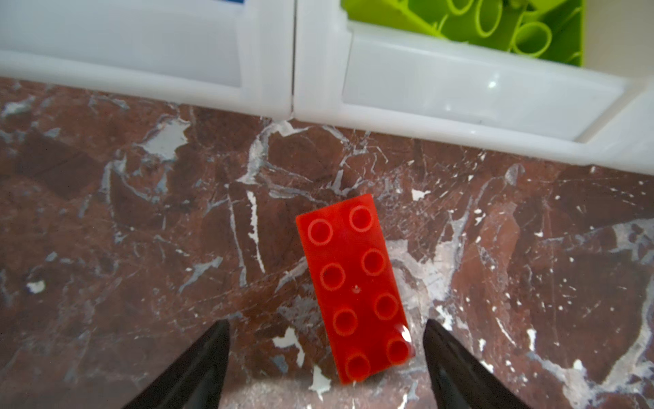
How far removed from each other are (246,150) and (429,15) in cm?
8.3

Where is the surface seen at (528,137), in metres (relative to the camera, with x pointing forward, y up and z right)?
(0.082, 0.022, 0.072)

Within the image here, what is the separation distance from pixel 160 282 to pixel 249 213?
0.154 ft

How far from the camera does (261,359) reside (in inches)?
4.06

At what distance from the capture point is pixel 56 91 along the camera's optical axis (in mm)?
99

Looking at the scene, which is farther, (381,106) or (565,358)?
(565,358)

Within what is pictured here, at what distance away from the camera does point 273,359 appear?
0.104 meters

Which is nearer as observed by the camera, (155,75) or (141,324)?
(155,75)

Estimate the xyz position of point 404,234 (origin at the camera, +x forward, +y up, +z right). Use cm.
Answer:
(11.1, -1.4, 3.8)

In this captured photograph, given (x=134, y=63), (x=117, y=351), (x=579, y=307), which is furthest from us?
(x=579, y=307)

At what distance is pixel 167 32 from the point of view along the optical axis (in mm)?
65

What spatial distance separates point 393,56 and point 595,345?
17.0cm

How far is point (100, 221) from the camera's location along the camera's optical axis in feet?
0.325

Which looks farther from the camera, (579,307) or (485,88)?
(579,307)

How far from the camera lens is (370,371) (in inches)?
3.38

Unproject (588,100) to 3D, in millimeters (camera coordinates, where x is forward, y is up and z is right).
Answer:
(75, 31, 86)

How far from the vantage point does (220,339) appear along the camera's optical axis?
0.287 ft

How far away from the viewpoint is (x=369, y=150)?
111 millimetres

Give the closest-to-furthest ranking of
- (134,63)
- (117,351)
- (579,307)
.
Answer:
1. (134,63)
2. (117,351)
3. (579,307)

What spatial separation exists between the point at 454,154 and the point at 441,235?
38 mm

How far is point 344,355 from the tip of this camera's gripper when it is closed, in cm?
1.1

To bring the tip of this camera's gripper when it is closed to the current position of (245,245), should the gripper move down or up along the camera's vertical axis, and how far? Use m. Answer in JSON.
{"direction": "up", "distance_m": 0.033}

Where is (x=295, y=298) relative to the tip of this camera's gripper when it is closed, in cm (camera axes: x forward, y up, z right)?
(1.1, 1.0, -1.3)

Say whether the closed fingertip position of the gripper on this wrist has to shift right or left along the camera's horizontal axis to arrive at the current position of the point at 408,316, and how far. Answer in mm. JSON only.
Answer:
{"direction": "right", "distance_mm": 40}

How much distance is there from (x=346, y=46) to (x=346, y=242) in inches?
2.37

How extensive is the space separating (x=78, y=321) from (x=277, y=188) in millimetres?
99

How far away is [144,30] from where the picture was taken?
64 mm
